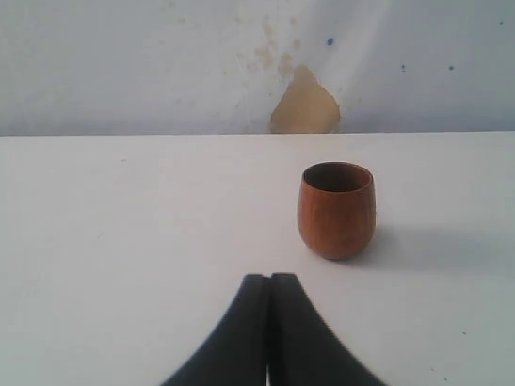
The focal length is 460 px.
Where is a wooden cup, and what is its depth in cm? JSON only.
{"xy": [336, 208], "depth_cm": 41.0}
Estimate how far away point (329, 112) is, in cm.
74.4
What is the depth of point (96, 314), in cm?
38.5
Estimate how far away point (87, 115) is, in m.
0.761
